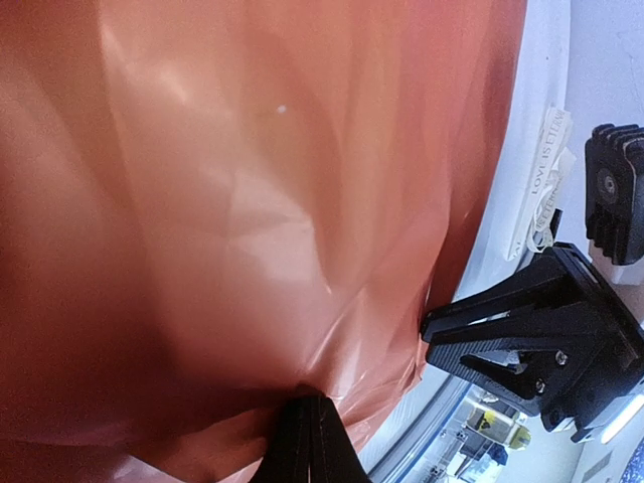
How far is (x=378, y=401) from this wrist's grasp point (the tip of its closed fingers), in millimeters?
56

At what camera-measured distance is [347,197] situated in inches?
3.31

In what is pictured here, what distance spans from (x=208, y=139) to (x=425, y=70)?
0.07 m

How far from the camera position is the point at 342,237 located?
0.286 feet

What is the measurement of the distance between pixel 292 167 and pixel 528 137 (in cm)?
25.6

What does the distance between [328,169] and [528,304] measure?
0.442 feet

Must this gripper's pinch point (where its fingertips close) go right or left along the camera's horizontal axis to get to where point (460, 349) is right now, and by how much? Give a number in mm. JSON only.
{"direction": "right", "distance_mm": 64}

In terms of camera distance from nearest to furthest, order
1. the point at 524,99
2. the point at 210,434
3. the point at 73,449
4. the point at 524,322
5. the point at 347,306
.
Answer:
the point at 73,449
the point at 210,434
the point at 347,306
the point at 524,322
the point at 524,99

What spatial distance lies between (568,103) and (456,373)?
0.54 meters

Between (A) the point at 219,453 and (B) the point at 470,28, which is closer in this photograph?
(A) the point at 219,453

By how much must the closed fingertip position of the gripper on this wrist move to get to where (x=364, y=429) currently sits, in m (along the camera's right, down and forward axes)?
(0.023, 0.038, 0.047)

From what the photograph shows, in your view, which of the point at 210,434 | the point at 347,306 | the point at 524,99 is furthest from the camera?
the point at 524,99

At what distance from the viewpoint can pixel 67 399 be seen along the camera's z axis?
0.05 meters

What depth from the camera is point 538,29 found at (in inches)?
7.69

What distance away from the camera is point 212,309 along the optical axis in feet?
0.22

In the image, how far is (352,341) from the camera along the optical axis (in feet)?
0.34

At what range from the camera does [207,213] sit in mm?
60

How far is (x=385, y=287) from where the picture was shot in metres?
0.11

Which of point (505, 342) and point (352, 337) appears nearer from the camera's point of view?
point (352, 337)

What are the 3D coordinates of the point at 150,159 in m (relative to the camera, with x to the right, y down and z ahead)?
(-0.026, -0.012, 0.050)

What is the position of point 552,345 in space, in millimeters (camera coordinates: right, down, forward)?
(102, 47, 116)

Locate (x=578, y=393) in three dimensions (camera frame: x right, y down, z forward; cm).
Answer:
(13.0, 7.8, 12.1)

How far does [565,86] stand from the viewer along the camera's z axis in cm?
38.9

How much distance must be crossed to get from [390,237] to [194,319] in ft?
0.21

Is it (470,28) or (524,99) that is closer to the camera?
(470,28)

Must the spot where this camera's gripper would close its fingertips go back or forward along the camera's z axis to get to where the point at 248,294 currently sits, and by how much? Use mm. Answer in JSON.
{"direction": "back", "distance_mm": 22}
